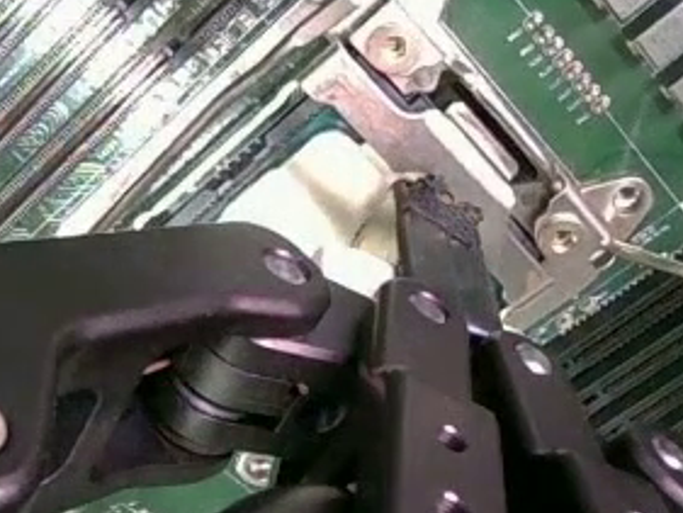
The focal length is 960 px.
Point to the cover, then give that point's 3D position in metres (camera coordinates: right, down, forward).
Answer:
[409, 91], at (0.011, -0.028, 0.163)

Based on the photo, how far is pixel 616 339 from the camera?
187 mm

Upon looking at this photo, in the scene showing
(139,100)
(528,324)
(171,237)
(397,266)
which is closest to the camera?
(171,237)

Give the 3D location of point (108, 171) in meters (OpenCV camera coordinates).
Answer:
(-0.041, -0.015, 0.170)

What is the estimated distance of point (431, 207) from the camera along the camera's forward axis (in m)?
0.157

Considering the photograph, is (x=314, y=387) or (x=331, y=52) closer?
(x=314, y=387)

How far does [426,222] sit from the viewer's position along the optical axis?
15.2cm

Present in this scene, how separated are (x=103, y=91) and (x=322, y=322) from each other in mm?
68

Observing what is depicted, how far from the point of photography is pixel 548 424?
0.110 m

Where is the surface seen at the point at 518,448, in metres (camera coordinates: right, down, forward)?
(0.020, 0.021, 0.106)

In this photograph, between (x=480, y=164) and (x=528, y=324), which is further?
(x=528, y=324)

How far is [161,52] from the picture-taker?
16.0 cm

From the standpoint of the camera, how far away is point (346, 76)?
0.513 feet

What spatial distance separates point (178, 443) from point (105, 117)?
0.246 ft

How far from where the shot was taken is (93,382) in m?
0.094

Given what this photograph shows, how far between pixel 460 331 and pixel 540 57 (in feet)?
0.206

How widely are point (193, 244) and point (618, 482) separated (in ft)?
0.174

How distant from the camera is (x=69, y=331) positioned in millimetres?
86
